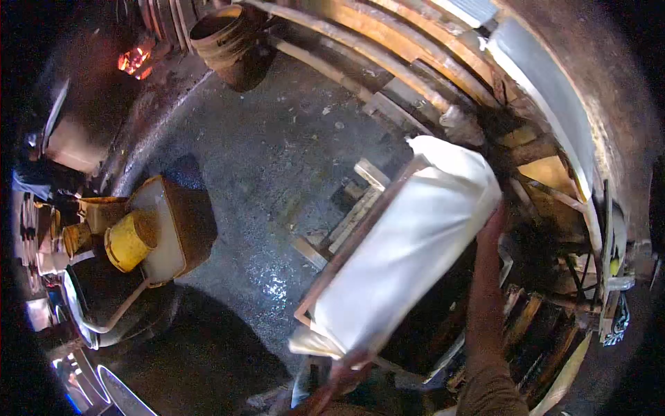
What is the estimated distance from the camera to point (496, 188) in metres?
0.455

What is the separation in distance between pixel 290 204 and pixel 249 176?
298mm

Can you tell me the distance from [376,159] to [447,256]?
853 millimetres

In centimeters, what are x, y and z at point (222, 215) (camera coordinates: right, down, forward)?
(-68.3, 2.7, 110.7)

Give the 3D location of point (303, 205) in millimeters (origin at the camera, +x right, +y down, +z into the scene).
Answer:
(-200, -28, 1158)

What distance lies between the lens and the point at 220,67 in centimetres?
113.4

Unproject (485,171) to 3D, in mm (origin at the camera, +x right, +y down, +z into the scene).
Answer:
(382, -102, 461)

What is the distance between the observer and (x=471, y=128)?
69.6 centimetres

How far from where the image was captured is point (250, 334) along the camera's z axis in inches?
42.67

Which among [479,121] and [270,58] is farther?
[270,58]

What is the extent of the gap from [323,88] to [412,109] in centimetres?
60.4

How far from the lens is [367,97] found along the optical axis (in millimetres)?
927

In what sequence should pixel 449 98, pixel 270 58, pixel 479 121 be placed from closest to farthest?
pixel 479 121 < pixel 449 98 < pixel 270 58

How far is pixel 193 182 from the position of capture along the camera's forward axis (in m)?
1.118

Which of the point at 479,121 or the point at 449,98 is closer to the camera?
the point at 479,121

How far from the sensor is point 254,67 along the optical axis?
43.90 inches

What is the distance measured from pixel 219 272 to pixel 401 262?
1060 mm

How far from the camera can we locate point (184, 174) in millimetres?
1110

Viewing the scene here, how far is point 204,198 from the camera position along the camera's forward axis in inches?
43.86

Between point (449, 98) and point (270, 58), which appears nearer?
point (449, 98)

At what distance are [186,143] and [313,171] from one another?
0.924 meters

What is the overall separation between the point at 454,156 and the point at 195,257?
1410mm

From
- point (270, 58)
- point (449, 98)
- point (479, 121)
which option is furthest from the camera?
point (270, 58)
